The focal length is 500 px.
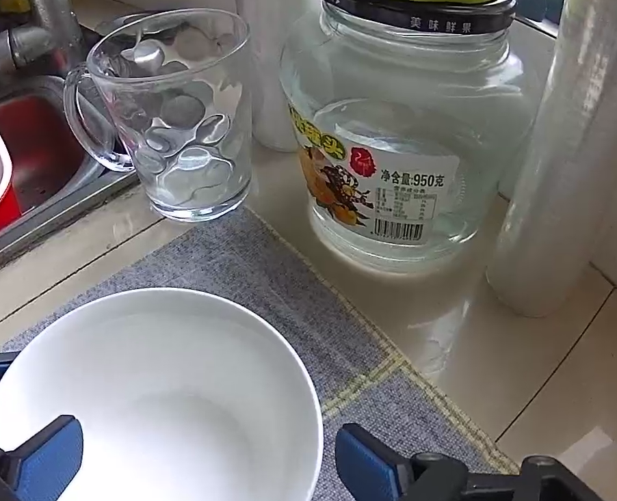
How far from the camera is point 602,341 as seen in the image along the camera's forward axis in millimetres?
224

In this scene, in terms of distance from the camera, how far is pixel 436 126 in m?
0.184

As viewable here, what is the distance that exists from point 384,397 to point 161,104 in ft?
0.505

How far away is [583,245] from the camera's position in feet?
0.663

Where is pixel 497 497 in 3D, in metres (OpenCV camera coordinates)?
(0.036, 0.042, 0.079)

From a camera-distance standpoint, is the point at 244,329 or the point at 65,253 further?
the point at 65,253

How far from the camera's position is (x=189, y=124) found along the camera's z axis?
0.222m

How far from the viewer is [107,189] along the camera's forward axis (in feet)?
0.924

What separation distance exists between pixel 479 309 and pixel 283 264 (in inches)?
3.87

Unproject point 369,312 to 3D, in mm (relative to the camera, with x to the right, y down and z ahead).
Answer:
(28, 28, 230)

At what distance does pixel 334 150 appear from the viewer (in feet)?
0.663

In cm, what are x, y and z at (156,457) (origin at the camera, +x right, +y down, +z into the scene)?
(-4.9, 6.8, 15.2)

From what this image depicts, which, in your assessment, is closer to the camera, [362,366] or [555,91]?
[555,91]

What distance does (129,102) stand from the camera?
0.206m

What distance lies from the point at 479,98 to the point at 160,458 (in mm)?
173

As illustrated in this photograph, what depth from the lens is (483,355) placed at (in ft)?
0.717

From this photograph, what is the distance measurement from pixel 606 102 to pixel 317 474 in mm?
155

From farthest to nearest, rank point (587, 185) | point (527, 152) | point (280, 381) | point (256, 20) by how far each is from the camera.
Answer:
point (256, 20) > point (527, 152) > point (587, 185) > point (280, 381)

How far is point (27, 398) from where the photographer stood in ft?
0.475

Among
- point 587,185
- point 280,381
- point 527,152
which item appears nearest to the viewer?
point 280,381

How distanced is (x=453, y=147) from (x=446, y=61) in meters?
0.033

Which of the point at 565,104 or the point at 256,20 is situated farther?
the point at 256,20

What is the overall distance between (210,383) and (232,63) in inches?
5.28
